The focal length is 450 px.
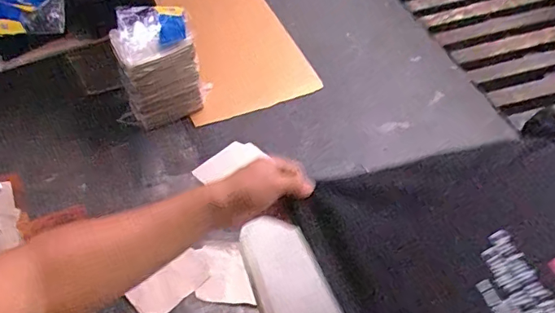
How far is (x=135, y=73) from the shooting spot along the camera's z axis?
158.4 centimetres

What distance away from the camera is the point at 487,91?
212.7 centimetres

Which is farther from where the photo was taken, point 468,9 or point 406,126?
point 468,9

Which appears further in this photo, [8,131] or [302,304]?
[8,131]

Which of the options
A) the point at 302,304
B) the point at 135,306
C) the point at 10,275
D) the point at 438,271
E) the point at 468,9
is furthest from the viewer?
the point at 468,9

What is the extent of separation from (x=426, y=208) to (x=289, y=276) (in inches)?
9.83

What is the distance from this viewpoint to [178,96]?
5.837 ft

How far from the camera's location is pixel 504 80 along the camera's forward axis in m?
2.163

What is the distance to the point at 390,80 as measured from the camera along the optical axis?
7.170 ft

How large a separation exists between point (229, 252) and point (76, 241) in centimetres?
109.8

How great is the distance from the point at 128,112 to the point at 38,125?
49.6cm

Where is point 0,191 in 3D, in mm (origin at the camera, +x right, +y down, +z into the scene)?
(-636, 78, 959)

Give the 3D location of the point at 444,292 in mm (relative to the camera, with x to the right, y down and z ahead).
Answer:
(182, 152, 533)

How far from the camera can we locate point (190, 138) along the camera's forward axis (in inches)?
76.18

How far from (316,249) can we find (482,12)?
2315 mm

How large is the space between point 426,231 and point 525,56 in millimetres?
2013

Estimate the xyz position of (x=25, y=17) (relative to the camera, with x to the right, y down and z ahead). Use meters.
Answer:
(-0.998, -0.552, 1.701)

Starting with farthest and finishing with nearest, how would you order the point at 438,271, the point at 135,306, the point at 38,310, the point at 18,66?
the point at 18,66 → the point at 135,306 → the point at 438,271 → the point at 38,310

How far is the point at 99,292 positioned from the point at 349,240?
0.294 m

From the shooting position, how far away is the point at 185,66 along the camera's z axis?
1.661 meters

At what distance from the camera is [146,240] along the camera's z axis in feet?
1.519

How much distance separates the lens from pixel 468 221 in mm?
548

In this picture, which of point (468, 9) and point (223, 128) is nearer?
point (223, 128)
